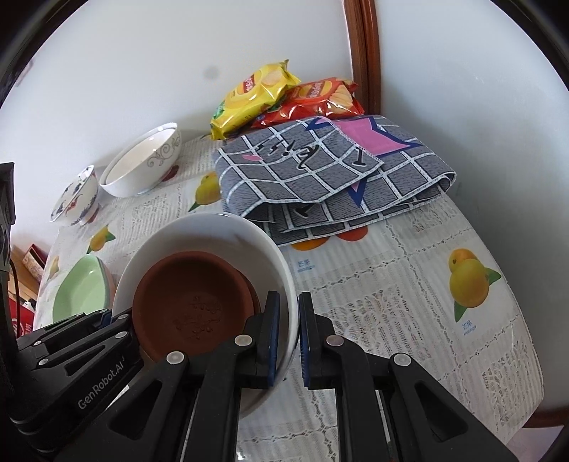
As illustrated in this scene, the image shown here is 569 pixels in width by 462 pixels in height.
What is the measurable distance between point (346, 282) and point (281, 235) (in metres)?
0.08

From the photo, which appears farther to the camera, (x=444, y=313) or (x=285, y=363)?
(x=444, y=313)

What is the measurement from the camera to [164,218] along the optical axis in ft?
0.94

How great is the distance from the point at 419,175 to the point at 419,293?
12.1 centimetres

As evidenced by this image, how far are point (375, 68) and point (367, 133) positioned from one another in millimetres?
308

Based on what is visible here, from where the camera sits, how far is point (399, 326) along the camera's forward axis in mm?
159

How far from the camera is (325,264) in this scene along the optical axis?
0.20 m

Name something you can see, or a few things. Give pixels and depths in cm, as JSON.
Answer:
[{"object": "brown dish", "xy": [192, 302], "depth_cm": 12.3}]

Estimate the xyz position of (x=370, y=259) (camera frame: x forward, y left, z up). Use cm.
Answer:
(19.9, -7.7, -1.6)

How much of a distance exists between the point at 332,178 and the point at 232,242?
14.5 centimetres

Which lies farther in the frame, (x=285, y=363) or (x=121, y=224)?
(x=121, y=224)

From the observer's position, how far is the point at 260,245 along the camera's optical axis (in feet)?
0.39

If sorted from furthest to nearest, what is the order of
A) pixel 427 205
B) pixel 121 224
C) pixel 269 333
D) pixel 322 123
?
pixel 121 224
pixel 322 123
pixel 427 205
pixel 269 333

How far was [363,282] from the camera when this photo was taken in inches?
7.37

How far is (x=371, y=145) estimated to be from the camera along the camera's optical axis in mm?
243

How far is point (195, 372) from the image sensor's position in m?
0.06

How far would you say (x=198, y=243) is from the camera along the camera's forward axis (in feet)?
0.45

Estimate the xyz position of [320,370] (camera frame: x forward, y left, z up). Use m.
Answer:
(0.066, -0.011, -0.044)
